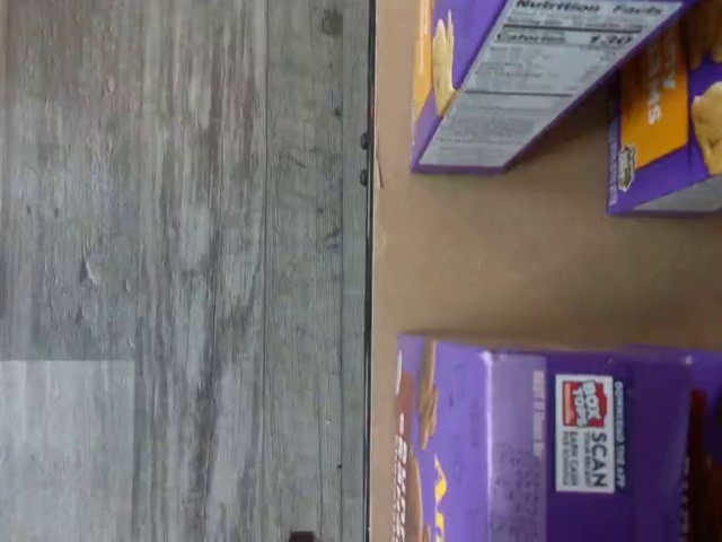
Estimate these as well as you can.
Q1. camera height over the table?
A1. 35.2 centimetres.

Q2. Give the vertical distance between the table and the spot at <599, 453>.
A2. 20.5 centimetres.

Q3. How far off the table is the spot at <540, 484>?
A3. 20.5 centimetres.

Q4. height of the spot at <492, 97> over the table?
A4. 12.5 centimetres.

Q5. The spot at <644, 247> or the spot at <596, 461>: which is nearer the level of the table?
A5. The spot at <644, 247>.

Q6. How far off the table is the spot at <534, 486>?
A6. 20.5 centimetres.

